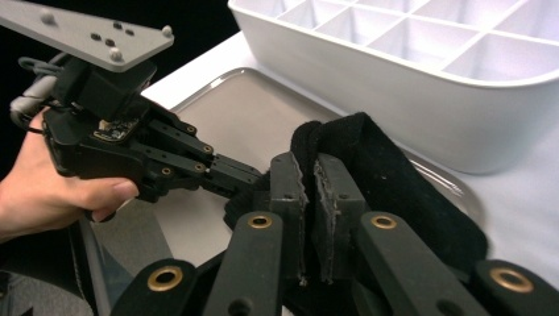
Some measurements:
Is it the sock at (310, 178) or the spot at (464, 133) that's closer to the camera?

sock at (310, 178)

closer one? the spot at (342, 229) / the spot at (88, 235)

spot at (342, 229)

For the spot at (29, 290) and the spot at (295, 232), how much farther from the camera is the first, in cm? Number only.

102.3

